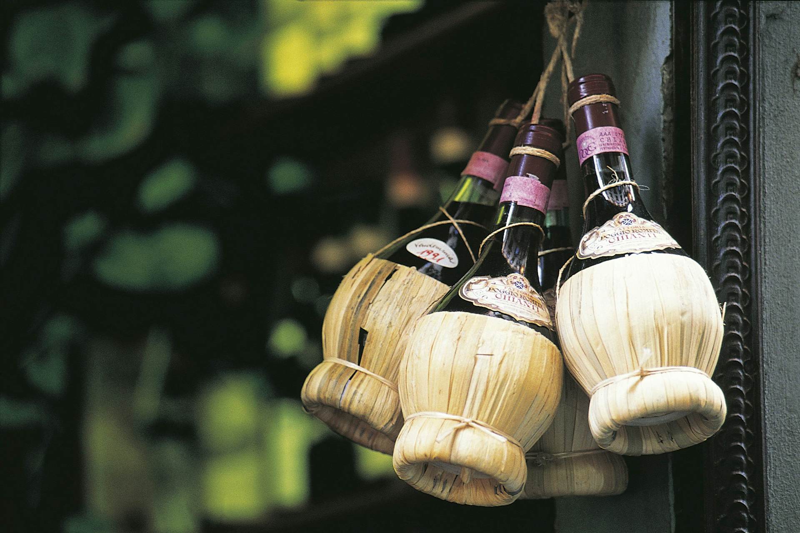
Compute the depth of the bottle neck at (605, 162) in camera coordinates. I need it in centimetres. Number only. 94.9
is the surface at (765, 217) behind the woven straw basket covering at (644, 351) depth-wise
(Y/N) Y
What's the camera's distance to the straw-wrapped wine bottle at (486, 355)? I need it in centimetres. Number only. 85.6
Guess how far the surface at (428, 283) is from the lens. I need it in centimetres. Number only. 99.9
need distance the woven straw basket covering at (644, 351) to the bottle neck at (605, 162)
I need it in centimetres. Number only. 18.3
